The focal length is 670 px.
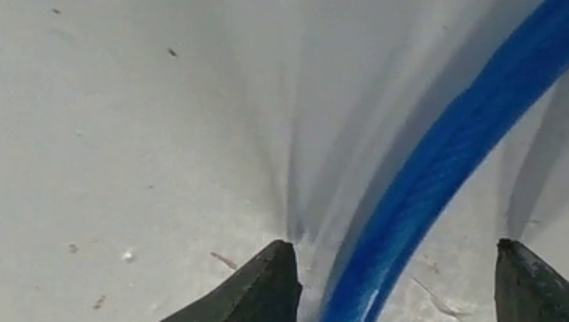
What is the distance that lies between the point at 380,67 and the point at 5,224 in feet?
0.318

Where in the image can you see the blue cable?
[543, 31]

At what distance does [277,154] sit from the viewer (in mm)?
144

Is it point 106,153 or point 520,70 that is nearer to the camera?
point 520,70

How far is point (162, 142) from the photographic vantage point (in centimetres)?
14.7

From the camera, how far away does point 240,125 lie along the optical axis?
14.1 centimetres

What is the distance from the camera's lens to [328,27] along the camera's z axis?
0.126m

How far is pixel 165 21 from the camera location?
13.2cm

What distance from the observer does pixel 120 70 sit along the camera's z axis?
5.50 inches

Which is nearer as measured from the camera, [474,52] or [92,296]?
[474,52]

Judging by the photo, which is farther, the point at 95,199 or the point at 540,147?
the point at 95,199

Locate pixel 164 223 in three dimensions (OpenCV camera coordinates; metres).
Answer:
(-0.027, 0.014, 0.159)

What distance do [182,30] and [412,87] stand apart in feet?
0.148

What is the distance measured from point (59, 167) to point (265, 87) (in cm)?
5.1

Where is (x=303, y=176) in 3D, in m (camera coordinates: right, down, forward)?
(0.005, 0.003, 0.145)

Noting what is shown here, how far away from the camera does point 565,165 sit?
13.2cm

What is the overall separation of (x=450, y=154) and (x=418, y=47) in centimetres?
2.2

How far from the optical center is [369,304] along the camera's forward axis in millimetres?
148
